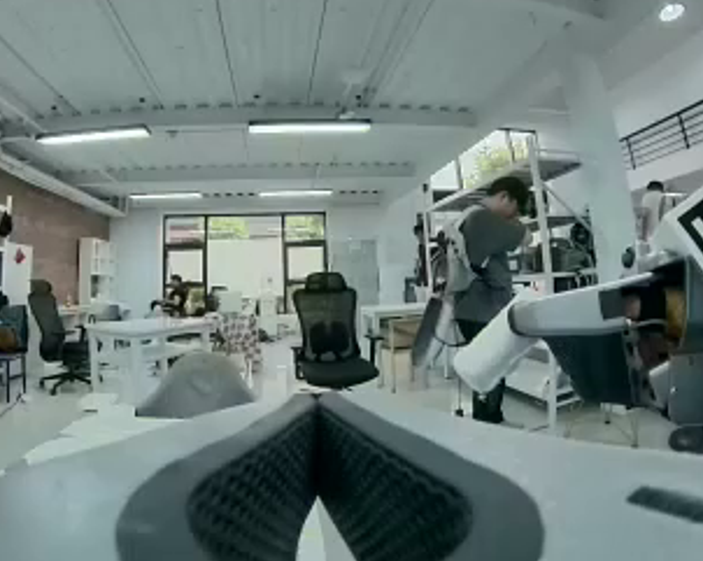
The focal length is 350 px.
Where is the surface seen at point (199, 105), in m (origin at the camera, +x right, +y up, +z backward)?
(-1.591, 1.818, -3.171)

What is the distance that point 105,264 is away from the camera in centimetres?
473.6

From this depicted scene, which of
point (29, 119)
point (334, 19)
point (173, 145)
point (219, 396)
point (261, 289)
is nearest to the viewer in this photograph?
point (219, 396)

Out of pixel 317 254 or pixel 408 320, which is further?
pixel 317 254

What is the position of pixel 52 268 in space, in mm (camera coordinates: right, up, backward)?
(-4528, 23, -4283)

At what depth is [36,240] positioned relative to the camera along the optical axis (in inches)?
153.75

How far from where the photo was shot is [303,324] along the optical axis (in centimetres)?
282.2

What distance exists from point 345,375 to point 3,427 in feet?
8.681

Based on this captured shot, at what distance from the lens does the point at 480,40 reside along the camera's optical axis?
247.9 centimetres

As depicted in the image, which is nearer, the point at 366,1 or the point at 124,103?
the point at 366,1

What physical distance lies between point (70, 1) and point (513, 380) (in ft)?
14.732

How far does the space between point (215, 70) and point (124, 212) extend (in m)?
3.284

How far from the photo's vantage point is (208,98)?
306.2cm

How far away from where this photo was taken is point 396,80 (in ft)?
10.132

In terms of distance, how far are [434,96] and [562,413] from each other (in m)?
3.224

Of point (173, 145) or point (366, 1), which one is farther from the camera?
point (173, 145)

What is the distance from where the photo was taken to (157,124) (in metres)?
3.097

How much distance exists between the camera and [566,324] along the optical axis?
0.230 metres

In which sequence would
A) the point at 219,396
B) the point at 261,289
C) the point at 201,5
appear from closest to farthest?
1. the point at 219,396
2. the point at 201,5
3. the point at 261,289

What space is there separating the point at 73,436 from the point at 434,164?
16.664 feet

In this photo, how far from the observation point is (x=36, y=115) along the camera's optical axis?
2.700 metres

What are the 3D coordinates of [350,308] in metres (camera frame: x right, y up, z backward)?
(-0.007, -0.234, -2.945)

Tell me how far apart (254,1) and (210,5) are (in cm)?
31.3
